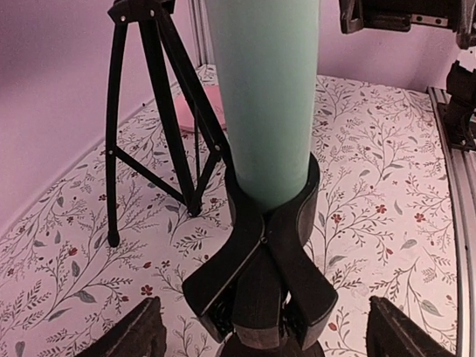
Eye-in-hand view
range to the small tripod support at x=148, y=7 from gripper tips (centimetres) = 25.7
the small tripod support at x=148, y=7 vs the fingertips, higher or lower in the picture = higher
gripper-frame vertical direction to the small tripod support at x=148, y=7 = up
